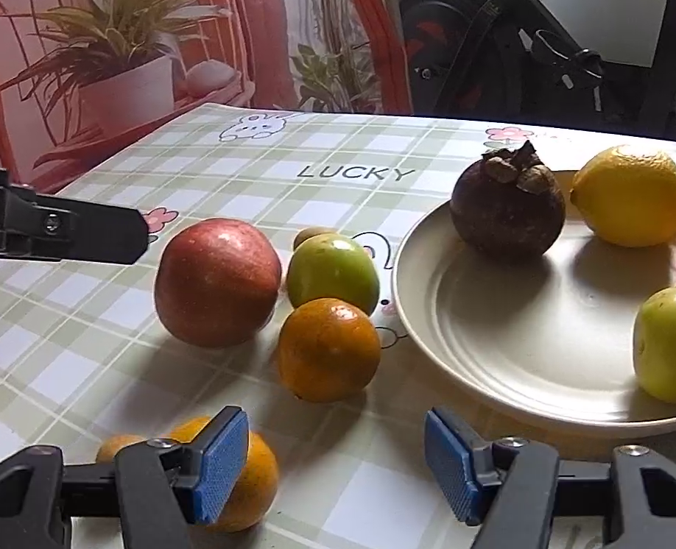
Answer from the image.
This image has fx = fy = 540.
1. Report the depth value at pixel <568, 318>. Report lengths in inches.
9.6 in
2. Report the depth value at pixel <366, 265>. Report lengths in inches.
10.1 in
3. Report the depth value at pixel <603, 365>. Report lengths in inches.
8.6 in
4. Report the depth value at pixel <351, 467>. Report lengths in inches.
8.1 in
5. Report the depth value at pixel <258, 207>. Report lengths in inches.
15.7 in
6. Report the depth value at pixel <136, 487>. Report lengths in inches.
3.1 in
